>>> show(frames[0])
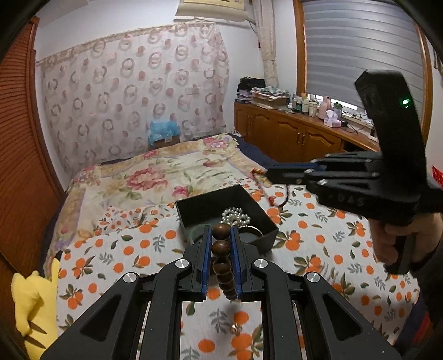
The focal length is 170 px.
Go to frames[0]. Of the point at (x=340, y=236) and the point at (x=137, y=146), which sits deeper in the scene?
the point at (x=137, y=146)
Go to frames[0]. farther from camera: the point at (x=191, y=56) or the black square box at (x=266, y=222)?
the point at (x=191, y=56)
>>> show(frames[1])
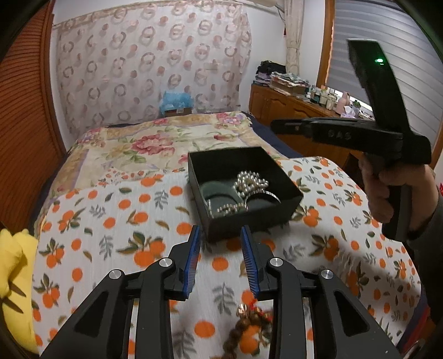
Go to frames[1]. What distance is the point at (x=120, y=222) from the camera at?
0.21 m
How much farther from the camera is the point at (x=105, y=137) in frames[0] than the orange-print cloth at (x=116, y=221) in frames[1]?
1.35 m
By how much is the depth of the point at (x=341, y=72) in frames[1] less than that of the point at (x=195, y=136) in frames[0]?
0.94 m
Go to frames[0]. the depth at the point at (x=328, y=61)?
1.12 m
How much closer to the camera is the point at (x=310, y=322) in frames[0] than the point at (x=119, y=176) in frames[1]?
0.63 m
